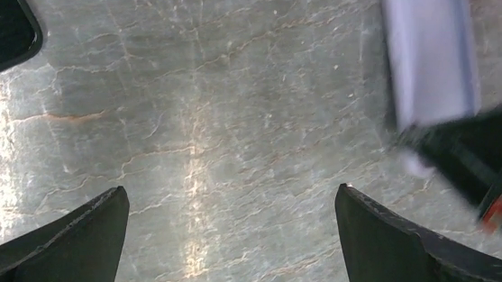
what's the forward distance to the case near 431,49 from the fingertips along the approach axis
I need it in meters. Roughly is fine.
0.19 meters more.
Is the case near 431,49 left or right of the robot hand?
I'm going with right.
